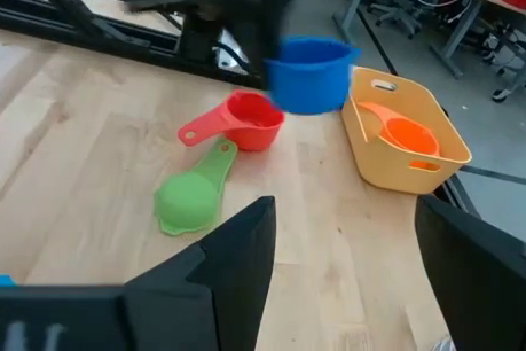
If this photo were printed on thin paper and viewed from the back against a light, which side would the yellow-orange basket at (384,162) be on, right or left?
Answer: left
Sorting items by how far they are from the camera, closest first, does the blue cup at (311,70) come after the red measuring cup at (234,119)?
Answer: no
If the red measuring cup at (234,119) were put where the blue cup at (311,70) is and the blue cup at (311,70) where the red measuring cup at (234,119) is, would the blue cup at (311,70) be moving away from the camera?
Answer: yes
